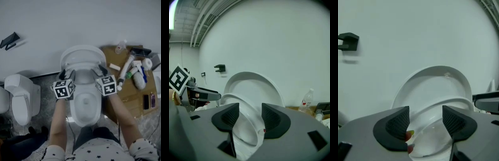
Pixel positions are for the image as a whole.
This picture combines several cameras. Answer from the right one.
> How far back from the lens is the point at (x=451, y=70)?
The camera sees the point at (x=451, y=70) at a depth of 188 mm.
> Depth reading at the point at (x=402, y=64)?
The point at (x=402, y=64) sits 279 mm from the camera.
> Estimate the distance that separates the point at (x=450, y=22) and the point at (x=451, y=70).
The distance separating the point at (x=450, y=22) and the point at (x=451, y=70) is roughly 476 mm.
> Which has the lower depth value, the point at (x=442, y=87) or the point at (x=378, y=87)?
Of the point at (x=442, y=87) and the point at (x=378, y=87), the lower depth value goes to the point at (x=442, y=87).
